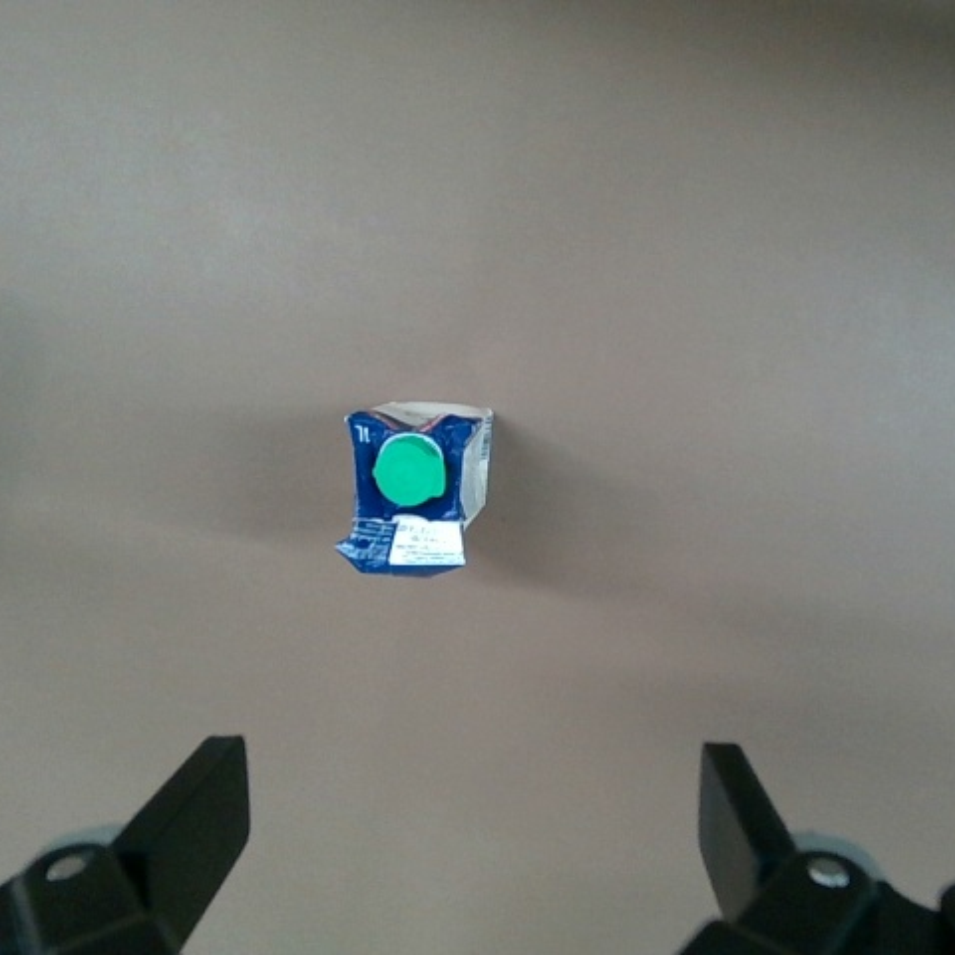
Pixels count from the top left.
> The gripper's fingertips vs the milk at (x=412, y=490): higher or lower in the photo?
lower
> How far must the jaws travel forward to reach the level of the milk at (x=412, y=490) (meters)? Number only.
0.199
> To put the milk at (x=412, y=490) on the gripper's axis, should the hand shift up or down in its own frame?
up
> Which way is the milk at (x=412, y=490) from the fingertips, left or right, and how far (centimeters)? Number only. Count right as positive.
-4.3
